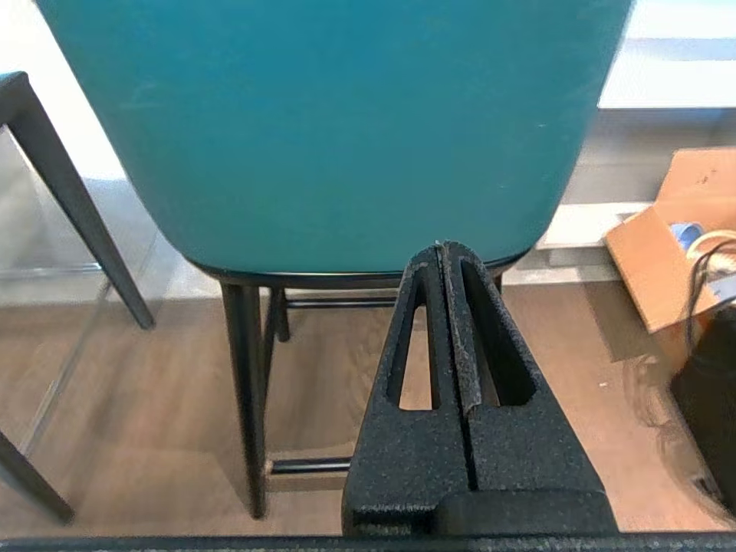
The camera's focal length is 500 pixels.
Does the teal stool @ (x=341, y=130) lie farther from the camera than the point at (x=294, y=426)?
no
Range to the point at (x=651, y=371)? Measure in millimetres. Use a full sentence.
From where the picture was taken, the point at (x=651, y=371) is about 978 mm away.
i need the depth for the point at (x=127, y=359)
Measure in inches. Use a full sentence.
The point at (x=127, y=359) lies at roughly 42.5 in from the camera.
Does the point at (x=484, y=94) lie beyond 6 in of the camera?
yes
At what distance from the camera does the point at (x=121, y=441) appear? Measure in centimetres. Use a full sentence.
Relative to the camera, the point at (x=121, y=441) sits at a depth of 95.2 cm.
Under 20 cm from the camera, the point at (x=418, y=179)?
no
